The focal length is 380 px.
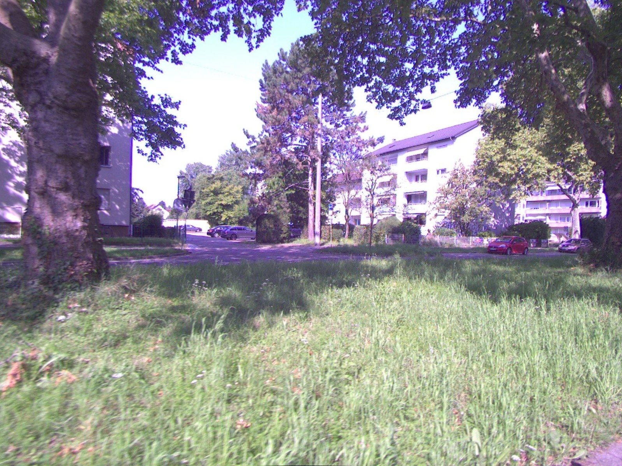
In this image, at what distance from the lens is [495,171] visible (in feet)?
128

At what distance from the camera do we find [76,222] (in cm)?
456

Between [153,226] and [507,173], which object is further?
[507,173]

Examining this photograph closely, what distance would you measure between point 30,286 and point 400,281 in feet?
18.5

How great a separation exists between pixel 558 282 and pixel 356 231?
23.6 metres

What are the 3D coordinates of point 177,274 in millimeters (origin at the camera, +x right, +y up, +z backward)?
(-2303, -693, -6592)

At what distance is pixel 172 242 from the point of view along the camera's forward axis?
23.5m

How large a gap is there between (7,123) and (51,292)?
70.2 feet

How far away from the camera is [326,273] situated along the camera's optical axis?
26.8ft

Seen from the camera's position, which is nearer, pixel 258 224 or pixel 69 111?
pixel 69 111

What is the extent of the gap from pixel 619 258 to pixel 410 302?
884 centimetres

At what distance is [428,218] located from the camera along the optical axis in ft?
161

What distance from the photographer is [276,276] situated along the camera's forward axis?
7.14m

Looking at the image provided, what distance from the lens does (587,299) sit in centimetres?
604

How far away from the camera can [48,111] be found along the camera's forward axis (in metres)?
4.22

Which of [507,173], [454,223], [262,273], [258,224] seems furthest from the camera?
[454,223]

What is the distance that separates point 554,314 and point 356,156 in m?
29.7

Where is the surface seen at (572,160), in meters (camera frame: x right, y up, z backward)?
(28.11, 7.45, -41.46)

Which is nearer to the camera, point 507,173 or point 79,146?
point 79,146

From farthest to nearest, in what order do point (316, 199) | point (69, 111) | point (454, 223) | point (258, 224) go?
point (454, 223)
point (258, 224)
point (316, 199)
point (69, 111)

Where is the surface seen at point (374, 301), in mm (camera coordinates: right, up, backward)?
(910, -937, -5449)

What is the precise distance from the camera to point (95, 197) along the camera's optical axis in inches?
187

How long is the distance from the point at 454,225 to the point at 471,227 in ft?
10.3
